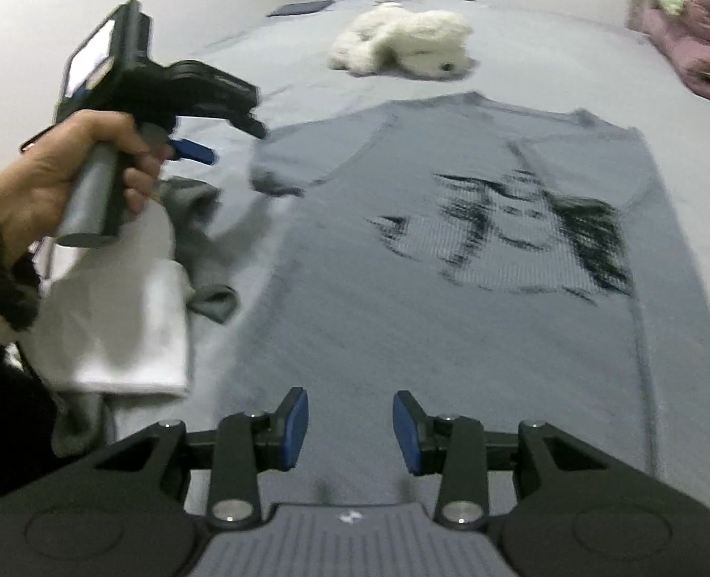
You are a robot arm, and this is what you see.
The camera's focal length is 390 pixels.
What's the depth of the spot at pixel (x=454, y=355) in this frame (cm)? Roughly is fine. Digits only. 24
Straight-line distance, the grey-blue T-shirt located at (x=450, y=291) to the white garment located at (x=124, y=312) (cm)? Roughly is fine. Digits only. 24
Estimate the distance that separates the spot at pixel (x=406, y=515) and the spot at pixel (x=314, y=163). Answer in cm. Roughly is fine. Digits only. 40
